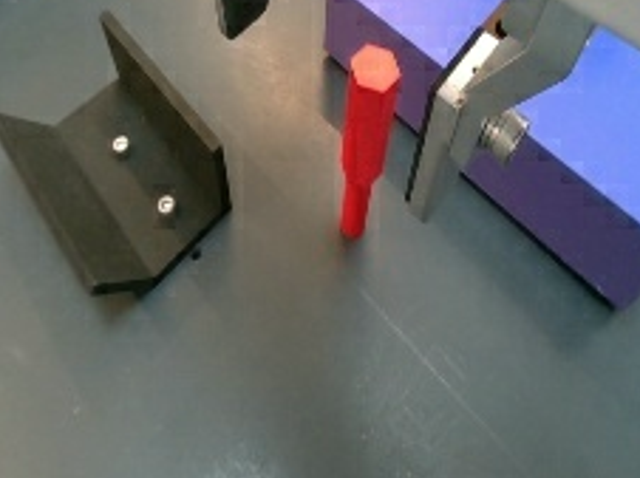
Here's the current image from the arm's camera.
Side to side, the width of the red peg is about 20 mm.
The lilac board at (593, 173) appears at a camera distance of 225 mm.
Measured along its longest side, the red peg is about 97 mm.
